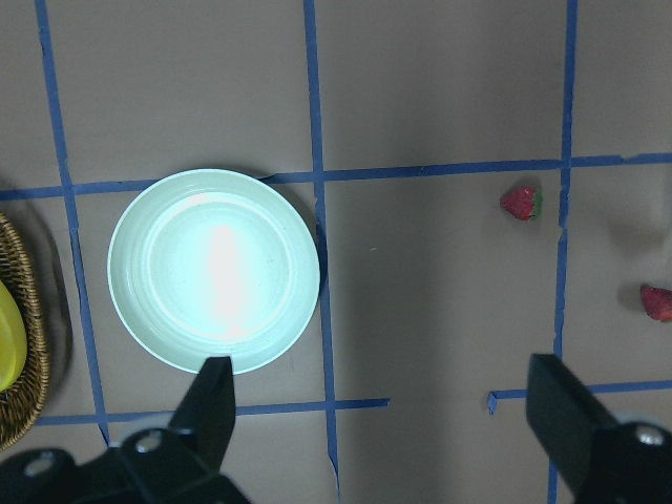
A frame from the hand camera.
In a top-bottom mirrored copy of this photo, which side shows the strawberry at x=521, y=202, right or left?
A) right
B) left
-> A)
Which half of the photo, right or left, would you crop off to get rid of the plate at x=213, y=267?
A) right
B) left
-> B)
